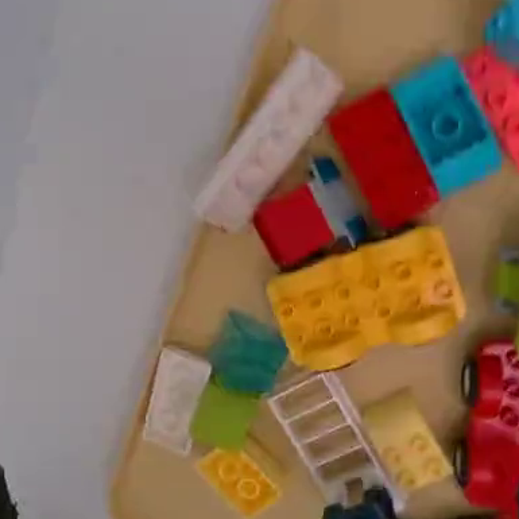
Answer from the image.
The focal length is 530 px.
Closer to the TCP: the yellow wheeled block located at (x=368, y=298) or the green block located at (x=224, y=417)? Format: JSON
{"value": "yellow wheeled block"}
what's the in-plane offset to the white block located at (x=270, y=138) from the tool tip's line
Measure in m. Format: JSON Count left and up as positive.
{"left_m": -0.002, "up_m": 0.027}
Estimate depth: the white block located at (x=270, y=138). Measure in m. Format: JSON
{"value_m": 0.274}
